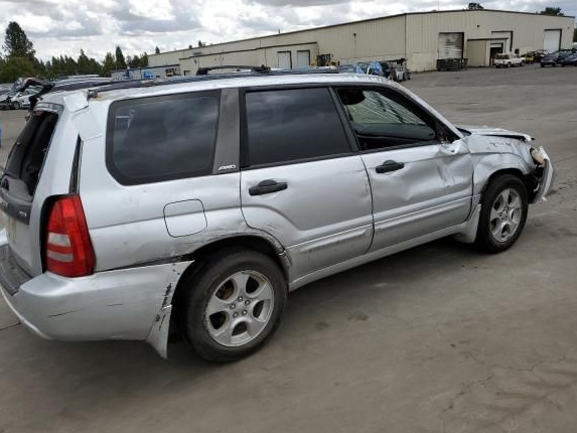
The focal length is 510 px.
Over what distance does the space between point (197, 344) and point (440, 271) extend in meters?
2.28

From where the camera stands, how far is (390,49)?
6197 cm

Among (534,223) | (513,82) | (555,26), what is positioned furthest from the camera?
(555,26)

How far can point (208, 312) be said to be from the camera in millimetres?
2957

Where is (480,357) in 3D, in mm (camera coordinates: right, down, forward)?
(1157, 851, 3016)

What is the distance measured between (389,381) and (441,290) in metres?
1.29

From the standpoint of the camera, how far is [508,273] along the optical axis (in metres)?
4.16

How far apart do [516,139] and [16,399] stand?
4582 mm

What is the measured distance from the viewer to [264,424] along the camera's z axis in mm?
2618

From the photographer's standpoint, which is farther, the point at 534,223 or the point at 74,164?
the point at 534,223

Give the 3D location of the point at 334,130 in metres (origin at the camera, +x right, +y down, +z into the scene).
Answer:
(0.32, -0.59, 3.47)

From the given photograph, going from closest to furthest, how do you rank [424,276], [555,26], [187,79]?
[187,79] → [424,276] → [555,26]

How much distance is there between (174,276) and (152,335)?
364mm

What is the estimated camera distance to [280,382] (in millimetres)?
2963

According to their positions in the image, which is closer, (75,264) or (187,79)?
(75,264)

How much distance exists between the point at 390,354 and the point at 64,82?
2.92 metres

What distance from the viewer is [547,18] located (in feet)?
239

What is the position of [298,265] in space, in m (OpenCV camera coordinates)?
(0.07, 0.32, 3.31)

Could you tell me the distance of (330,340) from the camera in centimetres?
337

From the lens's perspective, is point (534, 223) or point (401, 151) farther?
point (534, 223)

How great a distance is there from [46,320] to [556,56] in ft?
184

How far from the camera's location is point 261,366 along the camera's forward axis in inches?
124

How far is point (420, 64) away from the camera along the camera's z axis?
2370 inches
